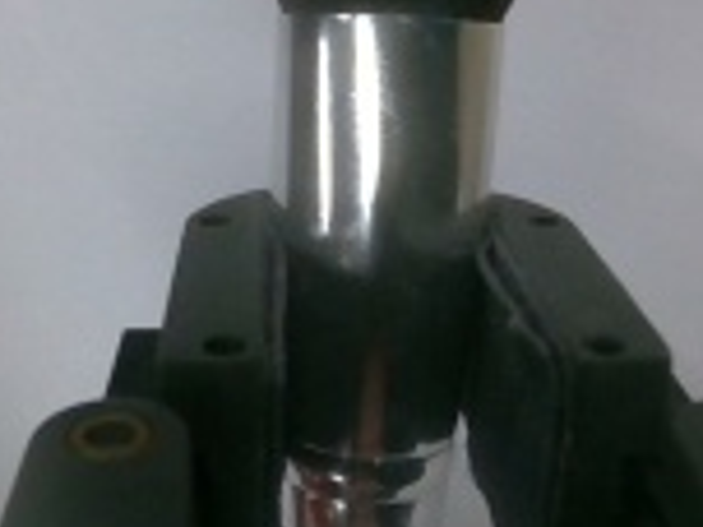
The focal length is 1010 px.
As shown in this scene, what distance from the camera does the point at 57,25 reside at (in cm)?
20.3

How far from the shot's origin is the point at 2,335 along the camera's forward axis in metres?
0.18

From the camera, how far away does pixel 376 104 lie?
74 mm

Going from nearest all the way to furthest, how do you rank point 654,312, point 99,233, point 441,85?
point 441,85 < point 654,312 < point 99,233

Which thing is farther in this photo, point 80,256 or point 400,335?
point 80,256

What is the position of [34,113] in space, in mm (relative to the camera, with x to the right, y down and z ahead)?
(-63, -30, 196)

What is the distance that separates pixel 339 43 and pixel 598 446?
34 mm

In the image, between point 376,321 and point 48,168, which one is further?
point 48,168

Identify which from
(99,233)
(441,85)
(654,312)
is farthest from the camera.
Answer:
(99,233)

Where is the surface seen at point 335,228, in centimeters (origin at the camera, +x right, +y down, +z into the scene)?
(-0.1, -0.3, 7.6)

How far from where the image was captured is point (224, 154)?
186mm

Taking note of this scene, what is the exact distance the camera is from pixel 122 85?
195 millimetres

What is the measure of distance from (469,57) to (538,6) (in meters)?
0.12

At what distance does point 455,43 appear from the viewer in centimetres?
7.4

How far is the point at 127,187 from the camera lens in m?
0.19

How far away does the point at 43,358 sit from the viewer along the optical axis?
0.582 feet

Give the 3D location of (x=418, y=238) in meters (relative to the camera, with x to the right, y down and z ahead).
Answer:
(0.005, -0.002, 0.076)

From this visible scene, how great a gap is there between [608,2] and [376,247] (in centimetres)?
12.8

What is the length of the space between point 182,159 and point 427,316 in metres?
0.12

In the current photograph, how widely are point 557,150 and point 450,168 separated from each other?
106mm

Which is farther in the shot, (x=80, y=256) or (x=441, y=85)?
(x=80, y=256)

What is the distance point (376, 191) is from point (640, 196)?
10.8 cm

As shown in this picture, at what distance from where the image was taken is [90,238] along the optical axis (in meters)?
0.18
